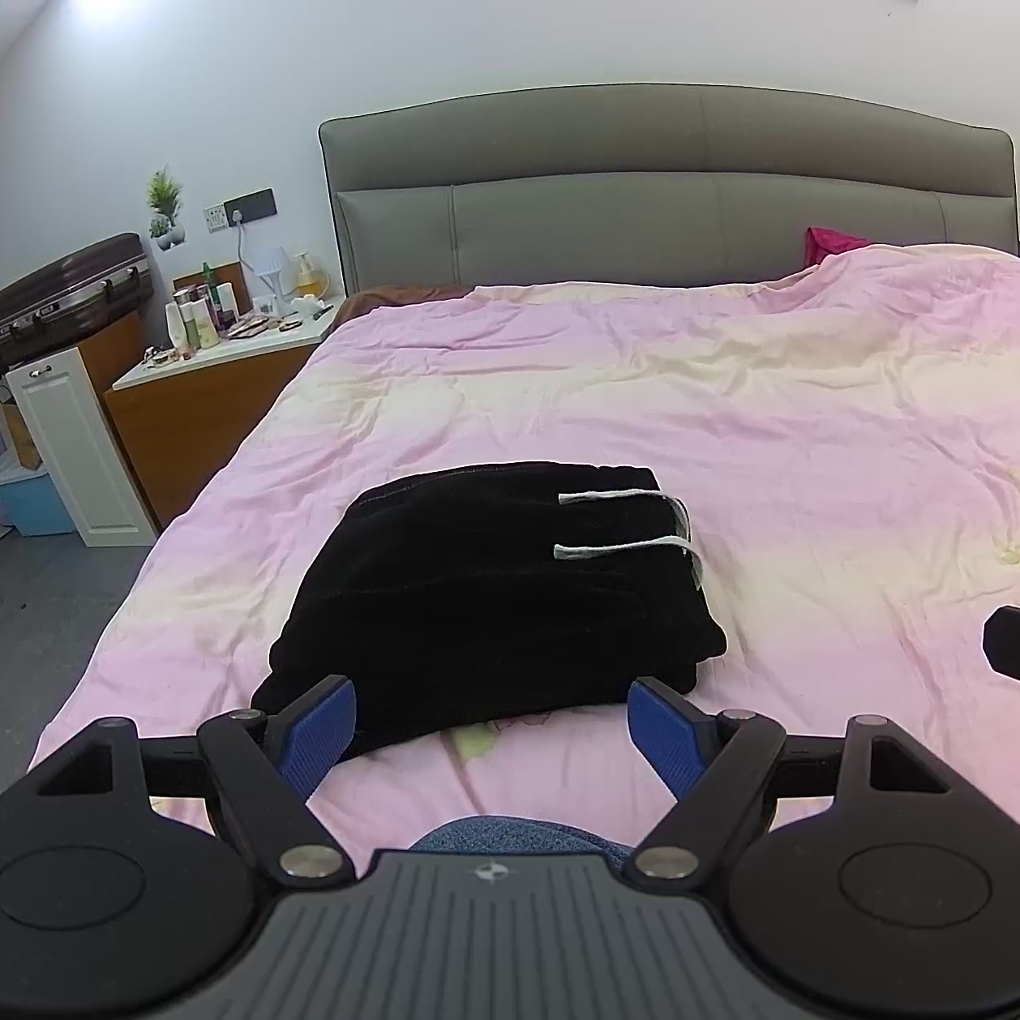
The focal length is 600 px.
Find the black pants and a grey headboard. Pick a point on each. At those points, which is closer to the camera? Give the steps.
Black pants: pixel (488, 601), depth ≈ 45.1 cm
Grey headboard: pixel (666, 195), depth ≈ 122.9 cm
Depths: 45.1 < 122.9
Answer: black pants
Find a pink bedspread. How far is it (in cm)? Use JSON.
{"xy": [772, 422], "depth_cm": 72.6}
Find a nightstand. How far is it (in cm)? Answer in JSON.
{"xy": [204, 390], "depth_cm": 144.9}
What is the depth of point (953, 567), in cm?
48.3
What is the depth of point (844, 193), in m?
1.132
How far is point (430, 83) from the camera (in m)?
1.276
